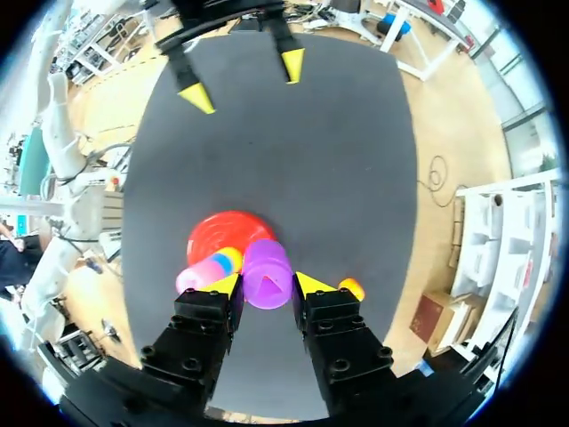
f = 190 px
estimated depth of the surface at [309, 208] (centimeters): 33
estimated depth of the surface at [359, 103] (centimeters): 32
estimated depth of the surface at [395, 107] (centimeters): 31
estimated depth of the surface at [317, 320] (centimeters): 8
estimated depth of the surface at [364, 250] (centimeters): 31
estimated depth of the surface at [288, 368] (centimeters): 32
